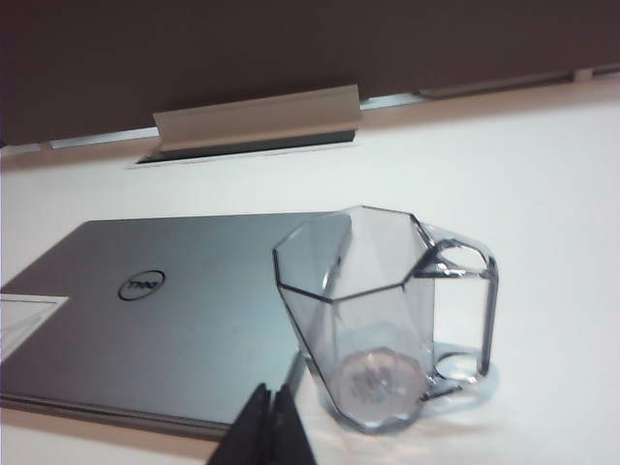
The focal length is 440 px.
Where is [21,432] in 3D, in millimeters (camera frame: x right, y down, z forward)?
(-198, 136, 296)

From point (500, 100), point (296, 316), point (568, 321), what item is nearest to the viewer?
point (296, 316)

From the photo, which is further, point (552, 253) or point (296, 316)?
point (552, 253)

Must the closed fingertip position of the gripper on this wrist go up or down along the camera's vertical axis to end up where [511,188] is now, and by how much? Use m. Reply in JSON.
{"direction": "up", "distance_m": 0.079}

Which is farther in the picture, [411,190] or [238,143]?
[238,143]

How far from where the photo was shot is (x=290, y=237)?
0.804ft

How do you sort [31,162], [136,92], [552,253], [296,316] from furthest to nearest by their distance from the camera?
1. [31,162]
2. [136,92]
3. [552,253]
4. [296,316]

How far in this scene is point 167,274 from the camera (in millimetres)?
392

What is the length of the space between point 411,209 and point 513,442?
0.251 metres

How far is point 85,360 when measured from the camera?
316 mm

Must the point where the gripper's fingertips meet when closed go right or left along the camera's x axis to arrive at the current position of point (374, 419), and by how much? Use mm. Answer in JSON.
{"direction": "right", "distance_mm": 41}

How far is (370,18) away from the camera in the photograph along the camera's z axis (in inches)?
25.39

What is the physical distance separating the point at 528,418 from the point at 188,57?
718 millimetres

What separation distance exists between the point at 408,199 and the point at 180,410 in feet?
0.984

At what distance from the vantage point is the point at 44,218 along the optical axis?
62.7cm

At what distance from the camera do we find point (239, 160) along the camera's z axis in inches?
26.26

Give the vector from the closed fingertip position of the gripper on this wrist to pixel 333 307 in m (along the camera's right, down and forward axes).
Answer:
(0.017, -0.003, 0.099)

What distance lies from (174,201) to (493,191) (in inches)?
15.38

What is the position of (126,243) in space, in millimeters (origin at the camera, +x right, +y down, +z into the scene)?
(-196, 13, 458)

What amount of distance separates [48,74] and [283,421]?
3.109 feet

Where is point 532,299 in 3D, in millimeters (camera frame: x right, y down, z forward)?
(150, 48, 307)

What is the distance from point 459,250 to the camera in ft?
1.214

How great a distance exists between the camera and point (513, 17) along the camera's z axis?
0.607 meters

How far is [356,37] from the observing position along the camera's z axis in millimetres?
664

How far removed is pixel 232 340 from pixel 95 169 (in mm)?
606

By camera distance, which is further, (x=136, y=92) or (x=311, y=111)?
(x=136, y=92)

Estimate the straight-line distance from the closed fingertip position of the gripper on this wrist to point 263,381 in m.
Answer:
0.183
